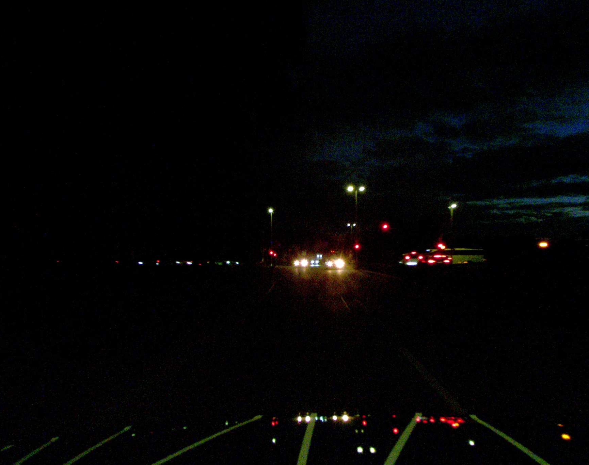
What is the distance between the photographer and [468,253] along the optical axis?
61.2 m

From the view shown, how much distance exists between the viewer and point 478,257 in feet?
200

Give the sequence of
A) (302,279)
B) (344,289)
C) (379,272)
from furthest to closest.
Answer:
(379,272), (302,279), (344,289)

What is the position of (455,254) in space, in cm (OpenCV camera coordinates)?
(3308, 458, 6148)

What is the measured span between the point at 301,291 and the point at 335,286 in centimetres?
192

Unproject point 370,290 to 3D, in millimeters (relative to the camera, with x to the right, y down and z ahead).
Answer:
(3280, 2480, 12976)

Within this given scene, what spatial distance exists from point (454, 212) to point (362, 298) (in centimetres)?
5428

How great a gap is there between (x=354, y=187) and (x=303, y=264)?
42.9 ft

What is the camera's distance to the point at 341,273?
78.5 feet

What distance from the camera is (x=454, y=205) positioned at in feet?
188

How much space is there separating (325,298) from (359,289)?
2.71m

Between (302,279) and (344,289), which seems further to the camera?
(302,279)

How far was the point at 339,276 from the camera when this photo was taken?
2150 centimetres

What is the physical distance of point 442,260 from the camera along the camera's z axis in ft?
87.0

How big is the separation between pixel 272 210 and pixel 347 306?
2138 inches

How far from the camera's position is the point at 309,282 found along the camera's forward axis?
18705 mm

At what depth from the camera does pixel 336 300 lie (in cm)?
1067

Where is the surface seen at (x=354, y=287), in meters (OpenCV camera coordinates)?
(2.87, 2.61, 14.34)

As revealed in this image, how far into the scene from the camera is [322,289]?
48.7ft

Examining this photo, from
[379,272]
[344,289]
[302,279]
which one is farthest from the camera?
[379,272]

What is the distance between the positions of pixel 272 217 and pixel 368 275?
44044 mm

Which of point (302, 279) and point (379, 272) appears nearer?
point (302, 279)
